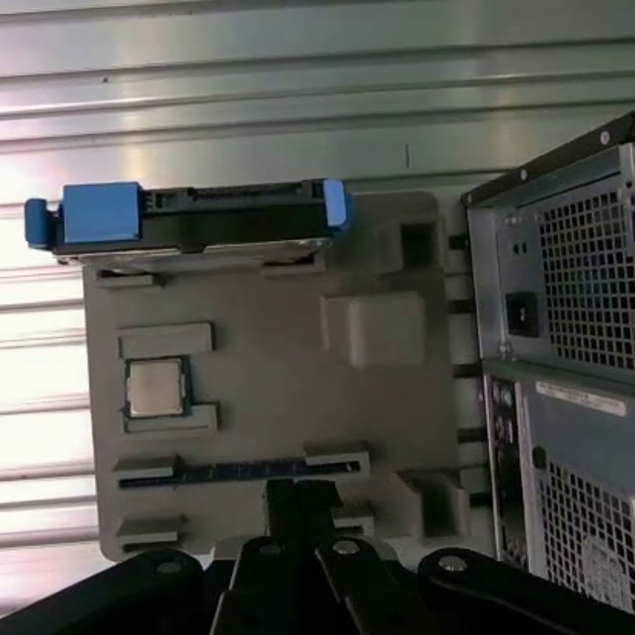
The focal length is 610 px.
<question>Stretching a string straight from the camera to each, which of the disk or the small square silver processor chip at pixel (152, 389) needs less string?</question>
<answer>The disk</answer>
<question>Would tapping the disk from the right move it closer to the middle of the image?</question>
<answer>No</answer>
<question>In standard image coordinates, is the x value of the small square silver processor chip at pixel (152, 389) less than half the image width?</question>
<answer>Yes</answer>
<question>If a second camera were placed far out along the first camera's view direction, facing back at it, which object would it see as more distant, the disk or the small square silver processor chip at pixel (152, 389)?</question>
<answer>The disk</answer>
